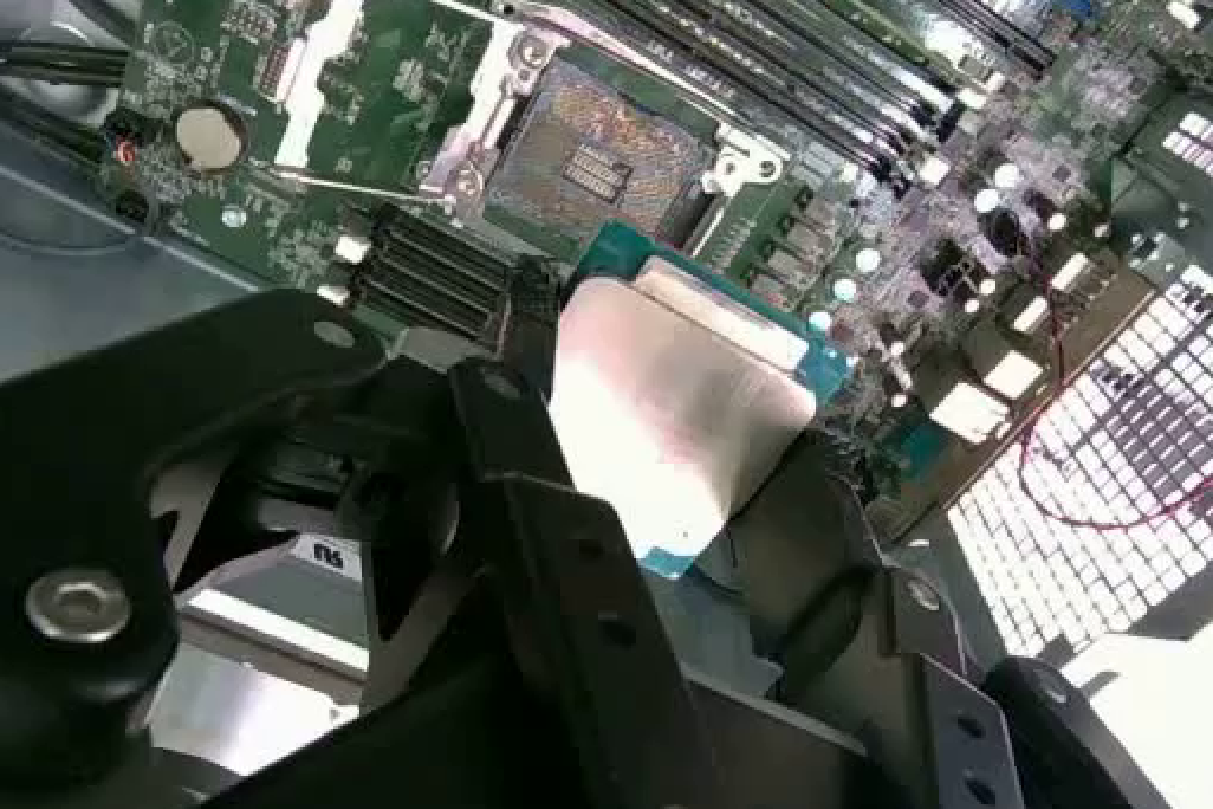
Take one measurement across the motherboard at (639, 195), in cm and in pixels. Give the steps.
Actual span: about 32.6 cm
Edges: (121, 195), (1110, 195)
Apparent span = 1110 - 121 = 989 px
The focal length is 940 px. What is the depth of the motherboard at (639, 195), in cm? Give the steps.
Distance = focal length * actual span / apparent span = 940 * 32.6 / 989 = 31.0 cm
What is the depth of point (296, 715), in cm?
40.0
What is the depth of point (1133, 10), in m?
0.227
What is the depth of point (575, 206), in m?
0.309
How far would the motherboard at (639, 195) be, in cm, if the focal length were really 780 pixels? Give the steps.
Distance = focal length * actual span / apparent span = 780 * 32.6 / 989 = 25.7 cm
